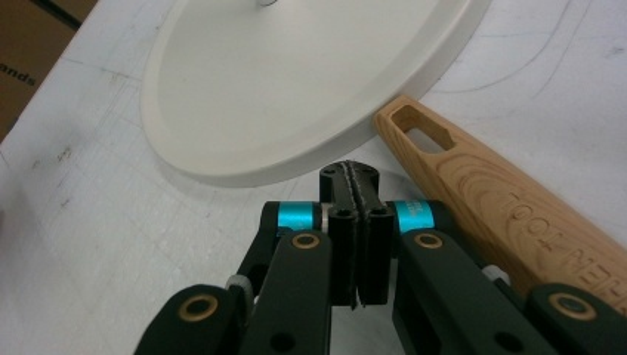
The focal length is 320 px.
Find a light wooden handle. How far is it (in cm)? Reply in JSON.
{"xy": [475, 187], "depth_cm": 7.5}
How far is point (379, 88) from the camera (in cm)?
10.9
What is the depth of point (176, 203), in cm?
16.0
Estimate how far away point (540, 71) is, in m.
0.096
